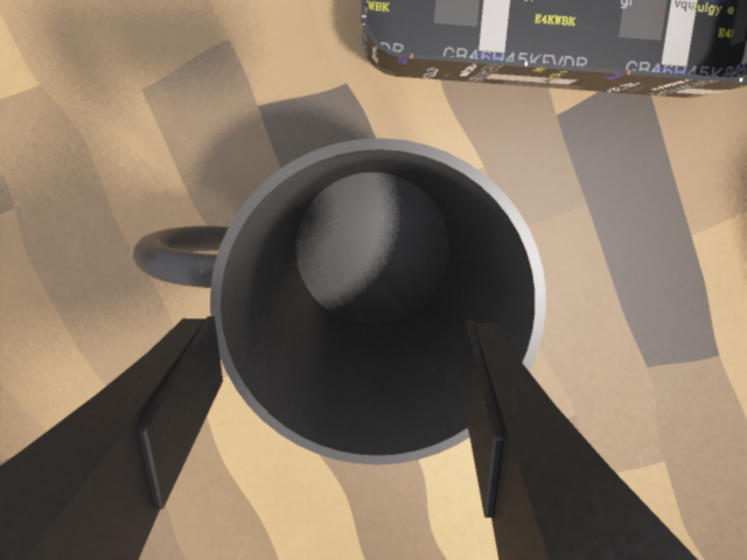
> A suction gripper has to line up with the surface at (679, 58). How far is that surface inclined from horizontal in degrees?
Around 0°
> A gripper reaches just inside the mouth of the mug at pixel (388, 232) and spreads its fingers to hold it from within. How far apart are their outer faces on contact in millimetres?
Around 81mm
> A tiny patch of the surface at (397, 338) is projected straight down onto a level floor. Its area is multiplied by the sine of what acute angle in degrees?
Around 5°
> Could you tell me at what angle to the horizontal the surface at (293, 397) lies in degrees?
Around 89°
